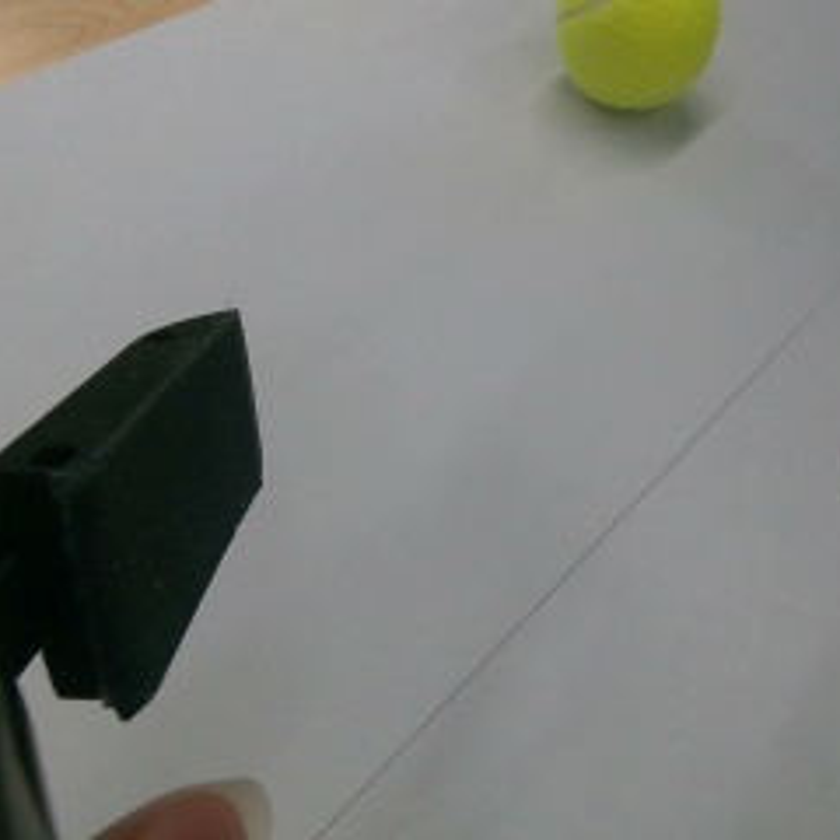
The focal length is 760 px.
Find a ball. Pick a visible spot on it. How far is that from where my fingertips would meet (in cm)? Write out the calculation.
Where the fingertips would meet: pixel (547, 387), depth ≈ 10.8 cm
Ball: pixel (638, 47), depth ≈ 28.8 cm
Ahead = object depth - fingertip depth = 28.8 - 10.8 = 18.0 cm
Right of the fingertips ≈ 4.3 cm
Down from the fingertips ≈ -13.8 cm
Distance = √(ahead² + right² + down²) = √(18.0² + 4.3² + (-13.8)²) = 23.1 cm
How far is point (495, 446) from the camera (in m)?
0.23
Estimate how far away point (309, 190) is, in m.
0.28
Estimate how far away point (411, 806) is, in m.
0.17
